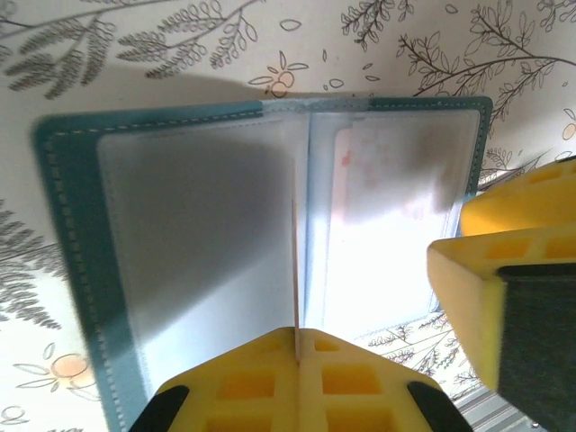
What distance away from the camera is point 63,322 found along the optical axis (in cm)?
11.5

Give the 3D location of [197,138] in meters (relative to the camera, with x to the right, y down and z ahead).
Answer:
(-0.028, -0.023, 0.105)

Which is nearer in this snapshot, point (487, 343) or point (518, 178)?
point (487, 343)

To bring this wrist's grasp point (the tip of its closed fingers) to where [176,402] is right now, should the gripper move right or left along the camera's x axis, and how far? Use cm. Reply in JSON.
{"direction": "left", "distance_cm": 2.1}

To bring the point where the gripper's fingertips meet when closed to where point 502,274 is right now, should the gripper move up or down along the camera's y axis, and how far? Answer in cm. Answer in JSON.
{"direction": "up", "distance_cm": 2.2}

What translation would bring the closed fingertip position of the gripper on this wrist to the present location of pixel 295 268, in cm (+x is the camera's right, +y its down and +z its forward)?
(0.0, -1.5, 3.9)

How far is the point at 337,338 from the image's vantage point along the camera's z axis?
0.081 m

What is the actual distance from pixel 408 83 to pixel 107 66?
0.323 ft

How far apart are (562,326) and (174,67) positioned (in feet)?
0.367

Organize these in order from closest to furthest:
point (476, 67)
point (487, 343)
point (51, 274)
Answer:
point (487, 343)
point (51, 274)
point (476, 67)

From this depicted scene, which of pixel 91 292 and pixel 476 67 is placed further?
pixel 476 67

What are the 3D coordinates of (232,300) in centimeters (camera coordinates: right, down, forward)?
(-2.1, 3.1, 12.9)

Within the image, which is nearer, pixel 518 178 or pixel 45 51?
pixel 45 51

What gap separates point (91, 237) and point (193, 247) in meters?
0.030

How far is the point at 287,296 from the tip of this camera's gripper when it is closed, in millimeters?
44

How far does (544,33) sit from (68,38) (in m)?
0.171

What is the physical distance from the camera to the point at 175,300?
0.395 feet

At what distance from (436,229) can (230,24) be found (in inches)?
4.45

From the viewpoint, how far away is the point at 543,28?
140mm

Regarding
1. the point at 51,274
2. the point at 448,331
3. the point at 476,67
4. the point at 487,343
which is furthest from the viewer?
the point at 448,331

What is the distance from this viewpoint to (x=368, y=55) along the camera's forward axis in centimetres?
11.8

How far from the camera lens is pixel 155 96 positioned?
0.326 ft

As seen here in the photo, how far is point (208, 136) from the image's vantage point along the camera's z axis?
0.106 metres

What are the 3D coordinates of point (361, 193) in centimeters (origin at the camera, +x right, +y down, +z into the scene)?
(2.6, -0.8, 13.0)

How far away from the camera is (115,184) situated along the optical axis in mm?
101

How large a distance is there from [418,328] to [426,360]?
29 millimetres

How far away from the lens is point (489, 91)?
0.467 feet
